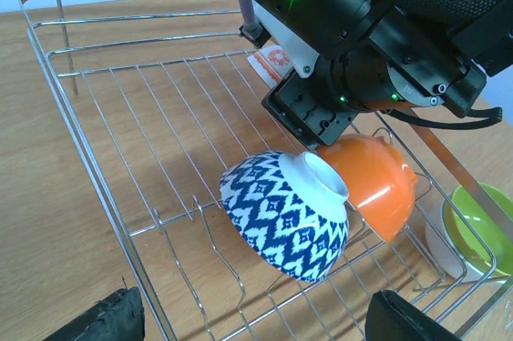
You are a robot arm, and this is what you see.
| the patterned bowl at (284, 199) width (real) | 10.0 cm. |
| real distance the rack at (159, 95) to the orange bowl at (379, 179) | 26.9 cm. |
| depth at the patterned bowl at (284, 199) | 24.5 cm. |
